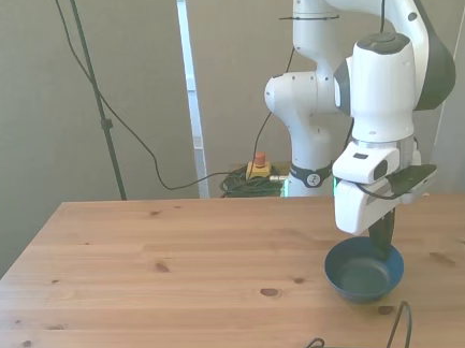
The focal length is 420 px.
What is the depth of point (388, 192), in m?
0.635
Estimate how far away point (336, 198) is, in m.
0.600
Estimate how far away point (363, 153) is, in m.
0.591
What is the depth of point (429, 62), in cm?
60.6
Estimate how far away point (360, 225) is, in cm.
59.9
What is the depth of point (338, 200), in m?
0.598
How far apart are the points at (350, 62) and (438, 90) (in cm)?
15.4
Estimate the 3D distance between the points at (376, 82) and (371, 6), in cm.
26.1
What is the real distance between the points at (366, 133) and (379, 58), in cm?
9.7
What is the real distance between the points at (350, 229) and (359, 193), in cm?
5.5
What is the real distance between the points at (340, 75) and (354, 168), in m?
0.145
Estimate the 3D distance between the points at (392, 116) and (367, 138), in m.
0.042
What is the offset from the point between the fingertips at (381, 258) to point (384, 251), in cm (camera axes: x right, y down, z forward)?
-0.2, -1.2, -2.3
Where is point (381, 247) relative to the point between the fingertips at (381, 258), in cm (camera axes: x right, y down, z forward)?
-0.8, -1.9, -2.6
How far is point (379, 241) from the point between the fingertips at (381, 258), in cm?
4.6
